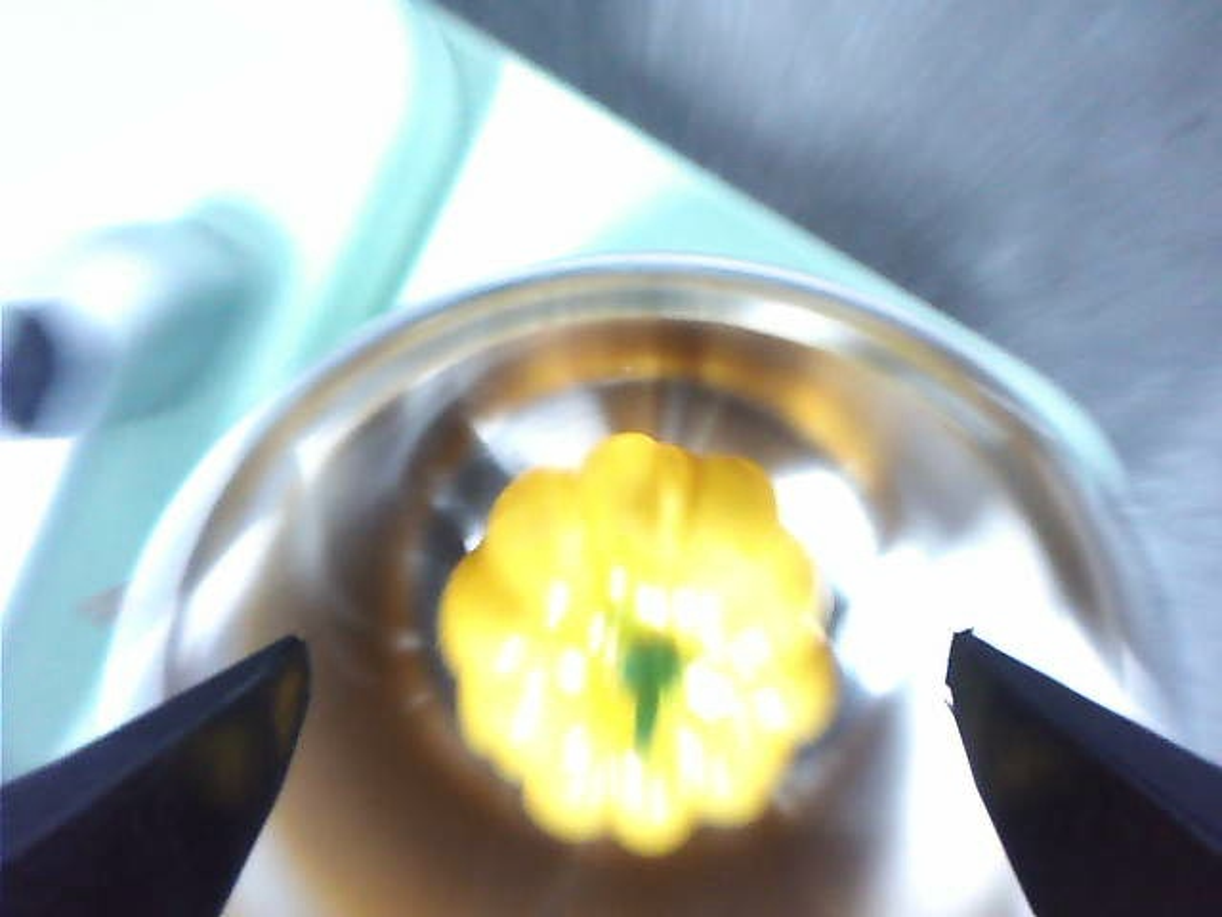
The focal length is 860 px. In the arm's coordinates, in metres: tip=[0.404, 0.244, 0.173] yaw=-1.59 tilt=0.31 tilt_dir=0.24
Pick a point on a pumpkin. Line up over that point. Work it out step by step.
Pumpkin: pixel (640, 660)
Spot straight below the gripper: (644, 609)
Offset right in the image ≈ 0.000 m
Offset up in the image ≈ -0.010 m
Image right, in the arm's axes = (cos(yaw), sin(yaw)) = (cos(-1.59), sin(-1.59)) = (-0.019, -1.000)
Image up, in the arm's axes = (-sin(yaw), cos(yaw)) = (1.000, -0.019)
Move = offset right × image right + offset up × image up = 0.000 × (-0.019, -1.000) + (-0.010) × (1.000, -0.019) = (-0.010, 0.000) m
Target = tip + move = (0.404, 0.244) + (-0.010, 0.000) = (0.394, 0.244) m
Length of the move = √((-0.010)² + 0.000²) = 0.010 m
Lined up before the move (within 0.02 m)? 0.010 < 0.02, so yes
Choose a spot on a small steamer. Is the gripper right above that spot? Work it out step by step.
Small steamer: pixel (342, 495)
Spot straight below the gripper: (644, 609)
Offset right in the image ≈ -0.063 m
Offset up in the image ≈ 0.016 m
Image right, in the arm's axes = (cos(yaw), sin(yaw)) = (cos(-1.59), sin(-1.59)) = (-0.019, -1.000)
Image up, in the arm's axes = (-sin(yaw), cos(yaw)) = (1.000, -0.019)
Move = offset right × image right + offset up × image up = -0.063 × (-0.019, -1.000) + 0.016 × (1.000, -0.019) = (0.017, 0.063) m
Target = tip + move = (0.404, 0.244) + (0.017, 0.063) = (0.421, 0.307) m
Length of the move = √(0.017² + 0.063²) = 0.065 m
Lined up (within 0.02 m)? 0.065 ≥ 0.02, so no
